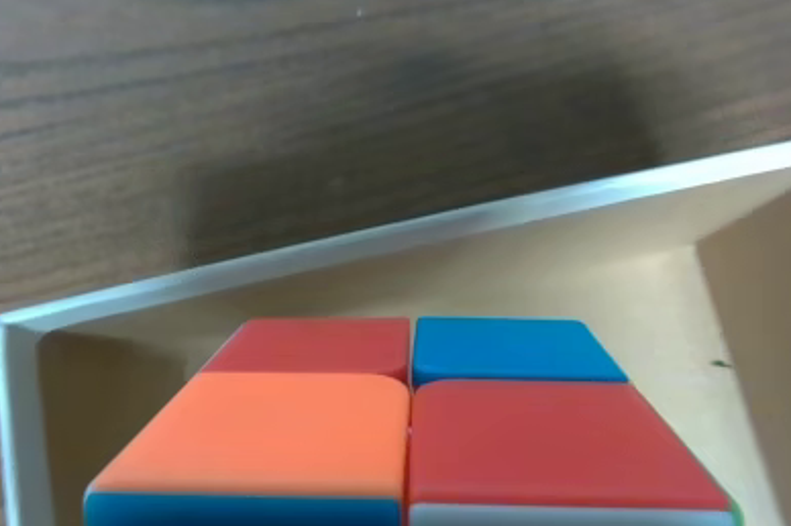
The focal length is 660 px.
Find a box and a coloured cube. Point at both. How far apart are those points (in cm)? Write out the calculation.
Box: at (767, 272), depth ≈ 18.0 cm
Coloured cube: at (577, 524), depth ≈ 5.5 cm
Offset in the image plane ≈ 8.8 cm
Depth offset = 18.0 - 5.5 = 12.5 cm
Straight-line distance = √(offset in the image plane² + depth offset²) = √(8.8² + 12.5²) = 15.3 cm
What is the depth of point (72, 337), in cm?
14.5
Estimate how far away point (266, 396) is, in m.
0.074
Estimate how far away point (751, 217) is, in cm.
18.2
